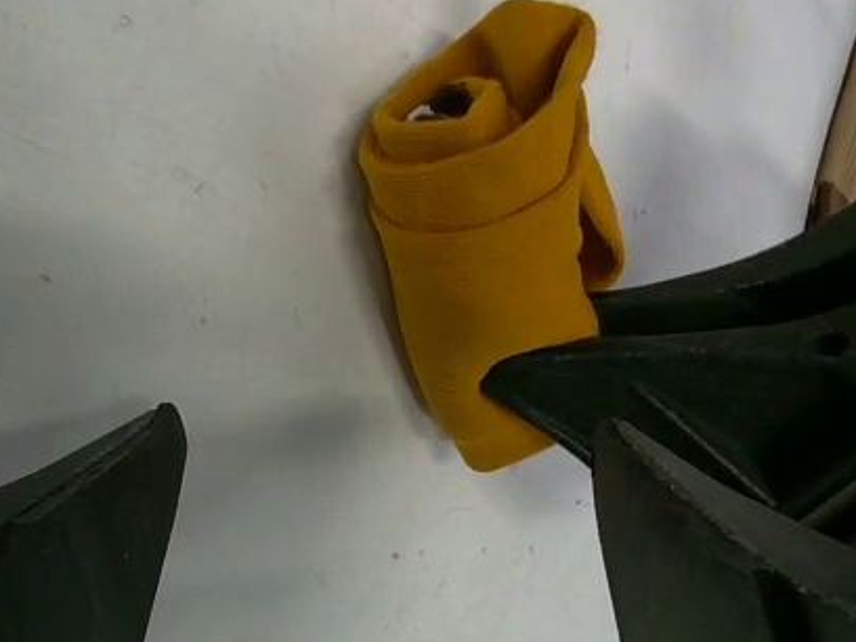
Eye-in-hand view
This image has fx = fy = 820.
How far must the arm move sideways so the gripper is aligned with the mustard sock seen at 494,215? Around 0.021 m to the right.
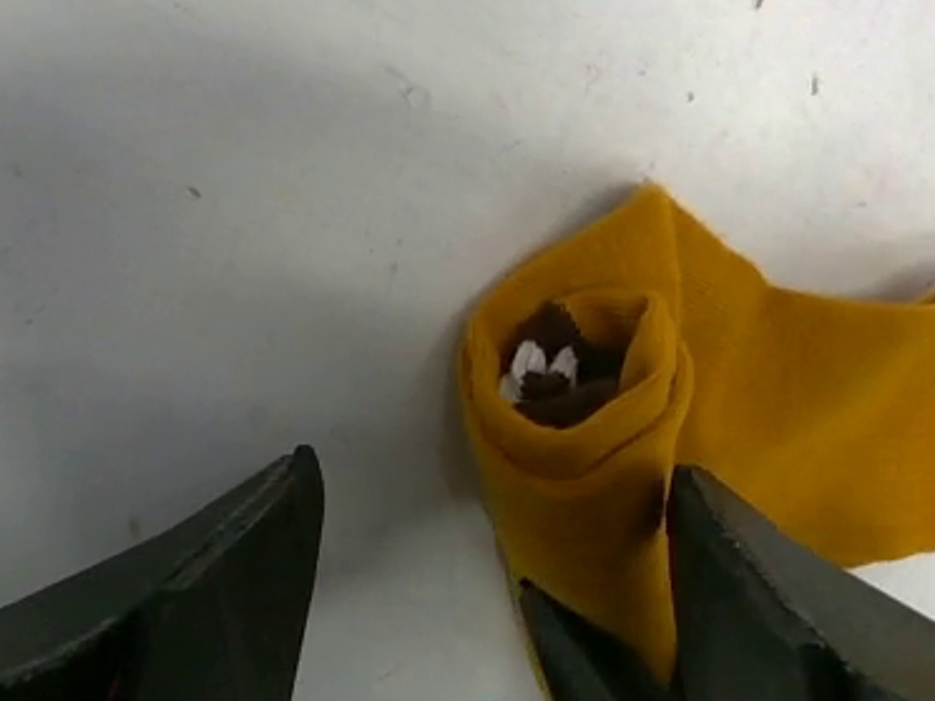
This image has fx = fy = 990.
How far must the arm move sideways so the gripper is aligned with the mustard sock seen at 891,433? Around 0.094 m to the right.
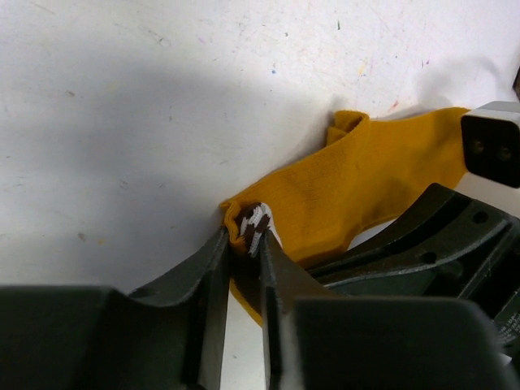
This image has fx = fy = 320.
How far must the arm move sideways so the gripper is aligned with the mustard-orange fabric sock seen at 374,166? Around 0.082 m to the right.
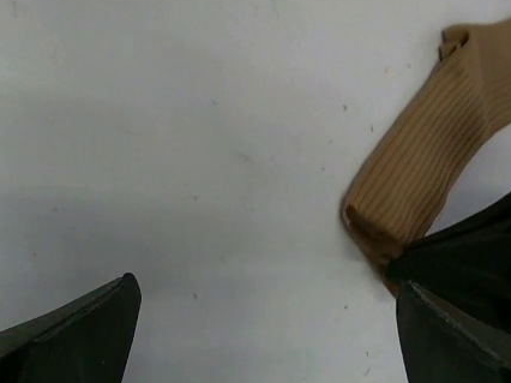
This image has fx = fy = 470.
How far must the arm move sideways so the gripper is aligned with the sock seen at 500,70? Around 0.168 m to the right.
